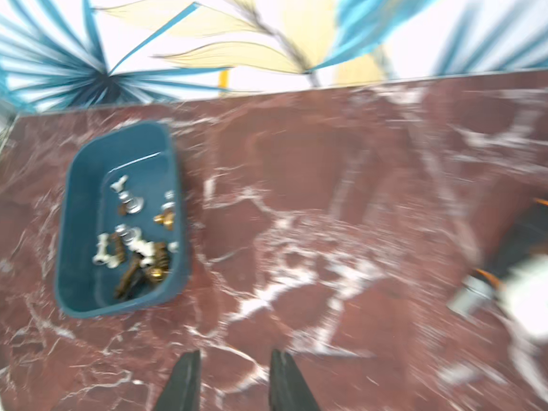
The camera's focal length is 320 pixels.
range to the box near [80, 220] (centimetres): 42
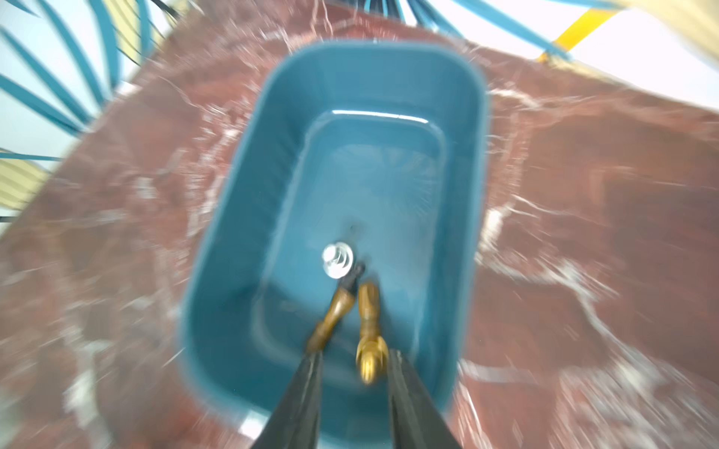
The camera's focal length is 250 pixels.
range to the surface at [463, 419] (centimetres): 17
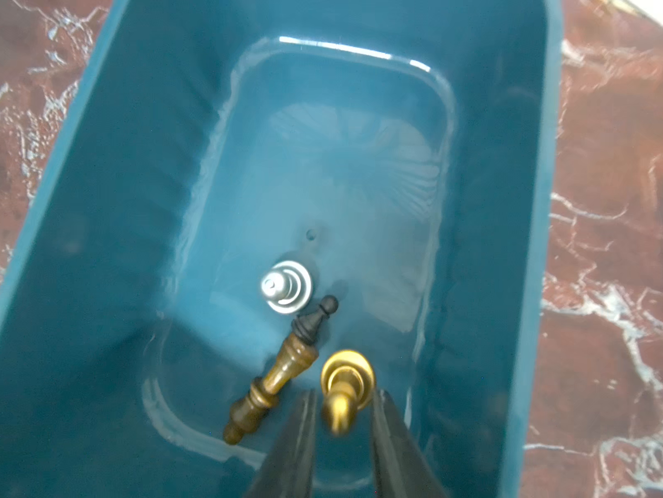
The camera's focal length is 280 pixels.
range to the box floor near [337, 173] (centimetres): 16
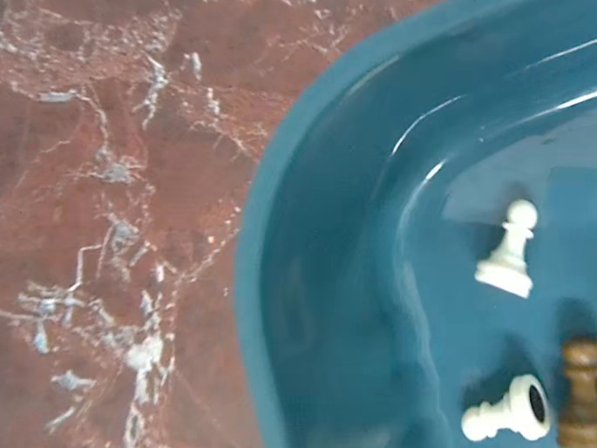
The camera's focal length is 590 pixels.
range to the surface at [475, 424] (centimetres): 16
